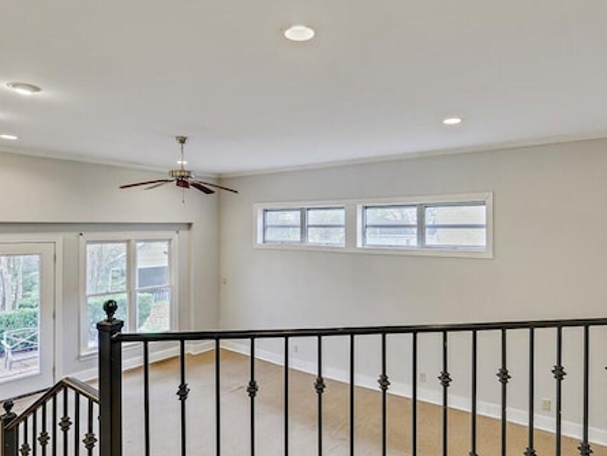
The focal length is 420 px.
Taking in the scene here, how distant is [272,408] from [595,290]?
140 inches

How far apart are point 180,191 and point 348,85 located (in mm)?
4609

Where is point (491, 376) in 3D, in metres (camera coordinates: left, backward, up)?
(-2.05, -4.54, -1.61)

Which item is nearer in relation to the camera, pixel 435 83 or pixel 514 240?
pixel 435 83

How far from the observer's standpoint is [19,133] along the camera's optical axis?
423 centimetres

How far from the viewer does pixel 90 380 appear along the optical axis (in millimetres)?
5824

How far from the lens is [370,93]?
2837 millimetres

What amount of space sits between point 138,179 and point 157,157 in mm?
883

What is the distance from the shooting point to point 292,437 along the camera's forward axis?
4.13 m

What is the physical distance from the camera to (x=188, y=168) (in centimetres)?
648

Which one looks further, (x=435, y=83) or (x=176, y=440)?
(x=176, y=440)

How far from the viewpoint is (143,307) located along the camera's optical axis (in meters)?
6.57

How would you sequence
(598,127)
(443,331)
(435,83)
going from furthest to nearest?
1. (598,127)
2. (435,83)
3. (443,331)

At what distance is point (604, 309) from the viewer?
388cm

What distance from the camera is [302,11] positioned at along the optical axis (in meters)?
1.77

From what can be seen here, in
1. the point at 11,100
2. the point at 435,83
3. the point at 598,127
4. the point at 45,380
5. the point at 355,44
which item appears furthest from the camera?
the point at 45,380

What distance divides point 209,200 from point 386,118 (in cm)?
438

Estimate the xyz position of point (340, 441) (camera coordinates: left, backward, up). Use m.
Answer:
(-0.36, -4.08, -2.06)

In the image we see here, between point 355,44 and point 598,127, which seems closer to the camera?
point 355,44

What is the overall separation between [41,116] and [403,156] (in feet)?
12.3

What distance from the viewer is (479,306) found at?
4.61 m

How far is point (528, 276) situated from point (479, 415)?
1639 millimetres

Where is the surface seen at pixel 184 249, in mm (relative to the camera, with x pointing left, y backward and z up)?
(1916, -6954, -343)
